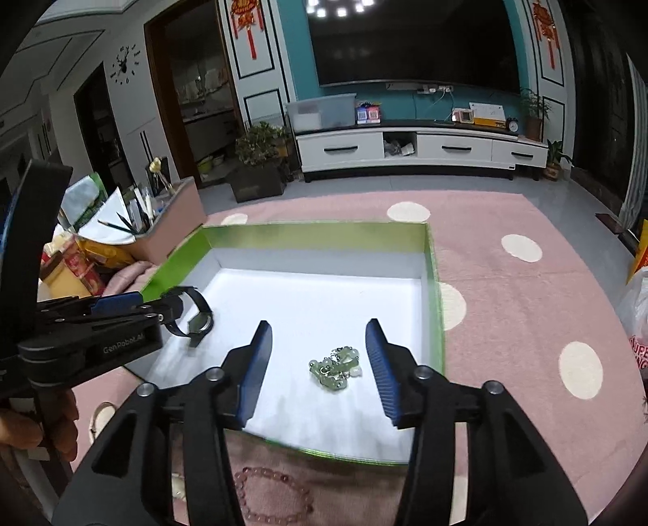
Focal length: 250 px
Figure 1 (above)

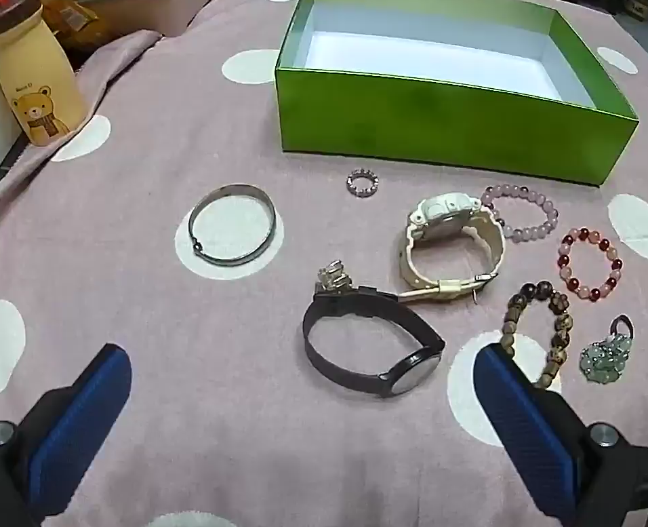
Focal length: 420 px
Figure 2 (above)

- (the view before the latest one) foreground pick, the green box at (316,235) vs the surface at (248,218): The green box at (316,235)
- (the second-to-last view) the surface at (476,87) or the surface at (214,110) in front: The surface at (476,87)
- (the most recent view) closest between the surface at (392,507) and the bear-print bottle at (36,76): The surface at (392,507)
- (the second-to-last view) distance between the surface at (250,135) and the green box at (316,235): 6 ft
